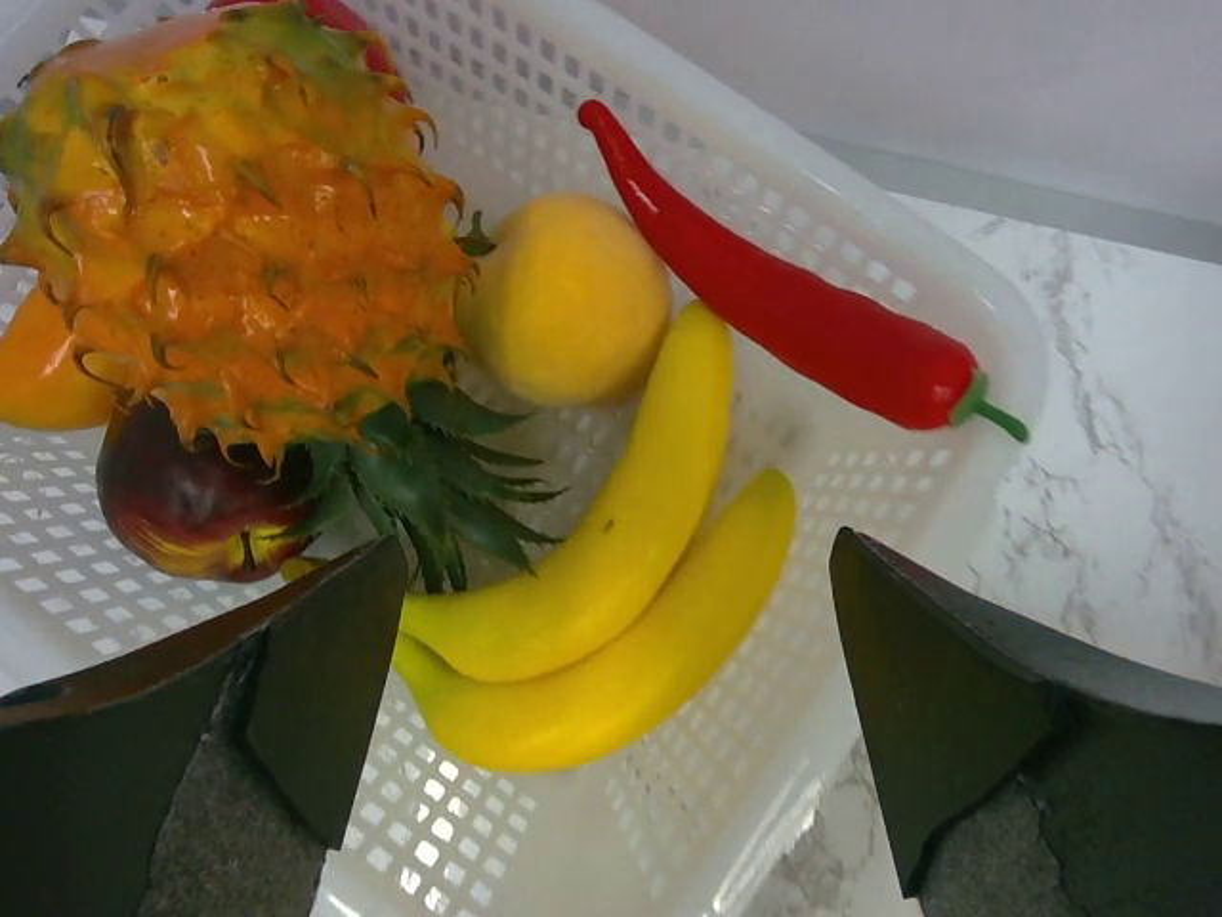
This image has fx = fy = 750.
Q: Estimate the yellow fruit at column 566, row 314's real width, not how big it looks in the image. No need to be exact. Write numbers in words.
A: seven centimetres
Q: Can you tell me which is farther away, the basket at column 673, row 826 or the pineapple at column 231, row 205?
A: the basket
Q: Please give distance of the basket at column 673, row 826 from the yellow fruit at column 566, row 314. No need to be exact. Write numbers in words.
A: seventeen centimetres
